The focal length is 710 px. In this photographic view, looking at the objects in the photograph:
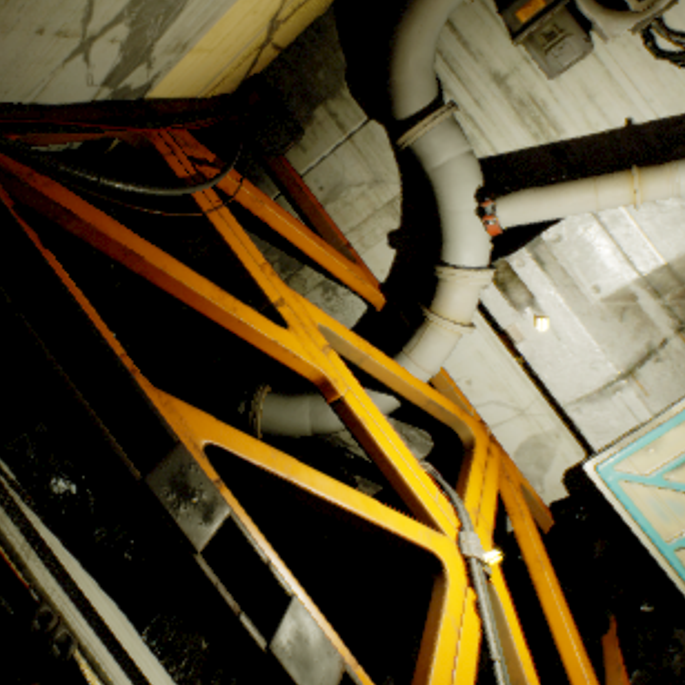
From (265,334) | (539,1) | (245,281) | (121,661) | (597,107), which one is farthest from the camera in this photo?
(597,107)

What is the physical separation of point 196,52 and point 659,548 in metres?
6.04

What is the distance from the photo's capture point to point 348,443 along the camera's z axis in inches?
352

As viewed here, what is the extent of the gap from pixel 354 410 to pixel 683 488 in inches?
129

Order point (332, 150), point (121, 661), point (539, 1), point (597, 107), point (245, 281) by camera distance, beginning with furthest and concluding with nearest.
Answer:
point (332, 150), point (597, 107), point (539, 1), point (245, 281), point (121, 661)

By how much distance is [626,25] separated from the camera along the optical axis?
6345 mm

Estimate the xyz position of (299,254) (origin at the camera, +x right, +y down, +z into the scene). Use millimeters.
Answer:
(-555, -1024, 8298)

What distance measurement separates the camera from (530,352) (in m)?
7.61

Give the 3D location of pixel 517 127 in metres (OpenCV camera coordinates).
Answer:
(1.64, -2.11, 7.36)

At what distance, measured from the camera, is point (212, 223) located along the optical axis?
5.67 m

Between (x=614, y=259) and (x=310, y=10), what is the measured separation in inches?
149

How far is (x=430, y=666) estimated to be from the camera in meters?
4.83

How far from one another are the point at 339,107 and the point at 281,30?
109 cm

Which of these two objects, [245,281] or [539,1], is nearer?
[245,281]

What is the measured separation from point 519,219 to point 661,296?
5.46 ft

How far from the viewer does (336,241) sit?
7.96m

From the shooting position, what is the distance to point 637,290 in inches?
293

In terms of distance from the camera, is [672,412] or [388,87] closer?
[388,87]

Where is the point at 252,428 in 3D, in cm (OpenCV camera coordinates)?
(-103, 94, 779)

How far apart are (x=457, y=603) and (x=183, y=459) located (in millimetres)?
2759

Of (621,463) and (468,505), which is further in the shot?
(621,463)

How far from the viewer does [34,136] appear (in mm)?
4333

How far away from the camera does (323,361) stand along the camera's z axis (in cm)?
594
